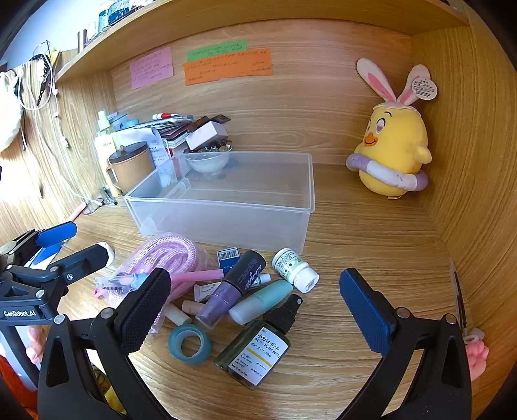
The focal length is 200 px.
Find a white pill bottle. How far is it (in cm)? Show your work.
Location: (296, 270)
Edge pixels: (286, 280), (303, 260)
Apparent size = sqrt((303 - 286)**2 + (280 - 260)**2) = 26 px
Real size ~ 2.7 cm
Depth = focal length * real size / apparent size = 200 * 2.7 / 26 = 20.8 cm
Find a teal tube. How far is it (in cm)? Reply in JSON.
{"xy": [262, 300], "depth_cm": 17.2}
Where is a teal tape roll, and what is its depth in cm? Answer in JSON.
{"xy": [191, 344], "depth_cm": 15.9}
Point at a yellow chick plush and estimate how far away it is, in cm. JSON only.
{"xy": [393, 145], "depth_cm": 24.5}
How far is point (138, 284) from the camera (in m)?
0.164
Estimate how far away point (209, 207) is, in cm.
22.0
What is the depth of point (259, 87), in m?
0.367
